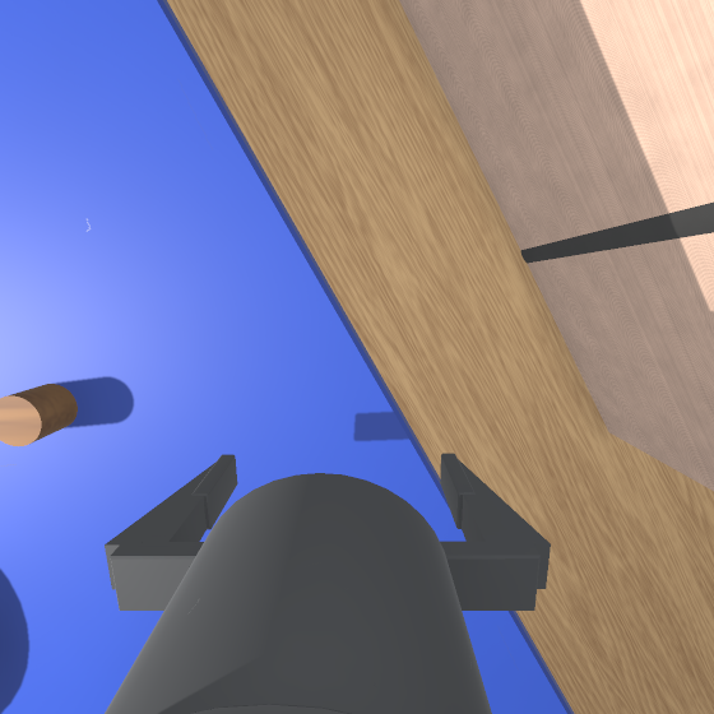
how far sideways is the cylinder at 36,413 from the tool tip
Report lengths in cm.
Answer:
left 12.7
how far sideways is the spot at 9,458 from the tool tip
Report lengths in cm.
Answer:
left 16.2
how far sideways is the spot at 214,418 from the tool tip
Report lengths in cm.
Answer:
left 6.1
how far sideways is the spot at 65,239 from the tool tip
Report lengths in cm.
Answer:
left 12.2
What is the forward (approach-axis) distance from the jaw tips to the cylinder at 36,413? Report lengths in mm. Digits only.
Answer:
14
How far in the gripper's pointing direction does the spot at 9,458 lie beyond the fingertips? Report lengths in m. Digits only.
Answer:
0.034
